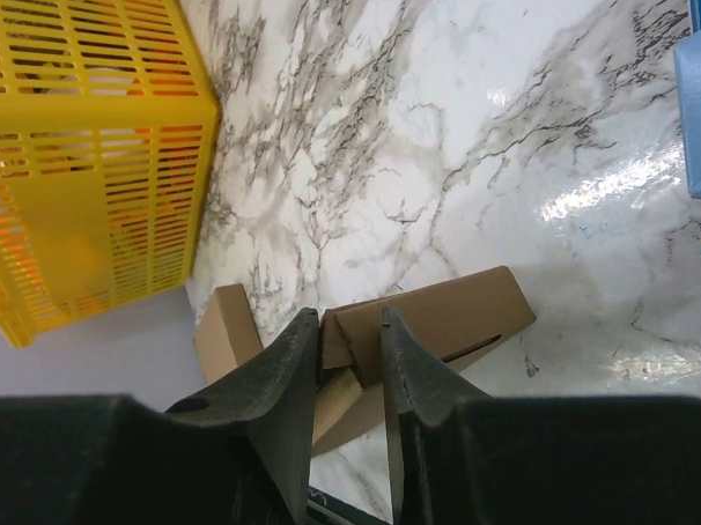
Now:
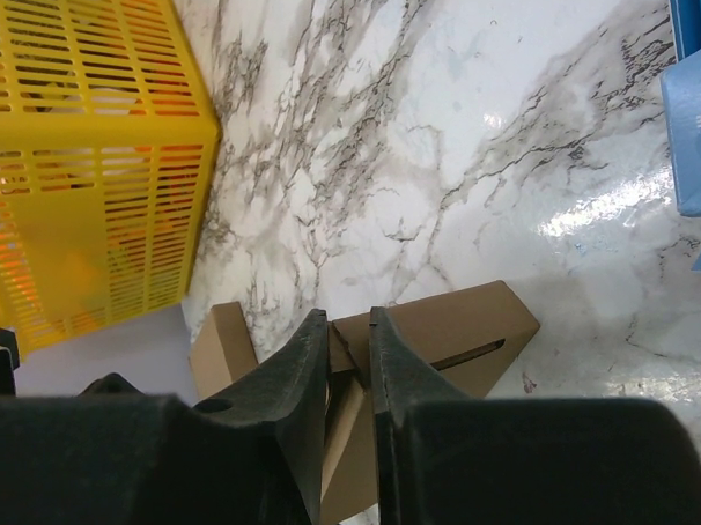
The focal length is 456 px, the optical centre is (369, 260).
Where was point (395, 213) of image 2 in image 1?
[396, 194]
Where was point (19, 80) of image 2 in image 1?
[13, 60]
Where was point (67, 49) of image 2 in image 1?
[62, 27]
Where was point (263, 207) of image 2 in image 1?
[264, 189]
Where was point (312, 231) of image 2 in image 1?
[314, 213]
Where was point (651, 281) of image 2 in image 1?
[659, 264]
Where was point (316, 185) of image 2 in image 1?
[317, 166]
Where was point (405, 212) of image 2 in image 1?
[407, 193]
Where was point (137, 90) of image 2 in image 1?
[134, 70]
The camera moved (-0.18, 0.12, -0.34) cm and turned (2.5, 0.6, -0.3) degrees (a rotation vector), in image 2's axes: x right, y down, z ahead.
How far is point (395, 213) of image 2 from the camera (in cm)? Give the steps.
Same point in image 1: (396, 194)
Lens distortion: small
Without the rotation = (396, 194) rotated by (-2.5, -0.6, 0.3) degrees = (391, 214)
Parallax in x = 391 - 395 = -4 px, too small to triangulate
Depth ≈ 24.7 cm
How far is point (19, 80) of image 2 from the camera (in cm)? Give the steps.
Same point in image 1: (13, 60)
Lens distortion: small
Without the rotation = (13, 60) rotated by (-2.5, -0.6, 0.3) degrees = (13, 80)
Parallax in x = 13 - 19 = -6 px, too small to triangulate
Depth ≈ 36.0 cm
